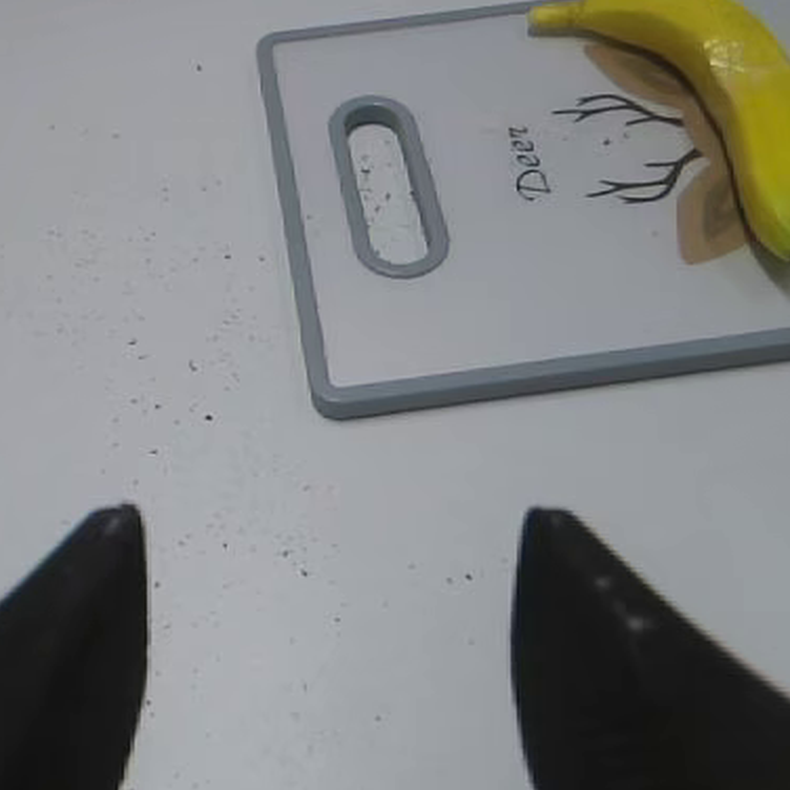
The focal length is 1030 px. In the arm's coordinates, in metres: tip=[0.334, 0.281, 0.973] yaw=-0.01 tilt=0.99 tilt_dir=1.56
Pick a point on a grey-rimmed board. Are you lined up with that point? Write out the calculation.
Grey-rimmed board: pixel (566, 284)
Spot straight below the gripper: below the picture
Error right in the picture ≈ 0.100 m
Error up in the picture ≈ 0.211 m
Picture right, in the arm's axes = (cos(yaw), sin(yaw)) = (cos(-0.01), sin(-0.01)) = (1.000, -0.010)
Picture up, in the arm's axes = (-sin(yaw), cos(yaw)) = (0.010, 1.000)
Move = error right · picture right + error up · picture up = 0.100 · (1.000, -0.010) + 0.211 · (0.010, 1.000) = (0.102, 0.210) m
Goal = tip + move = (0.334, 0.281) + (0.102, 0.210) = (0.436, 0.491) m
Distance to move = √(0.102² + 0.210²) = 0.233 m
Lined up (within 0.02 m)? 0.233 ≥ 0.02, so no
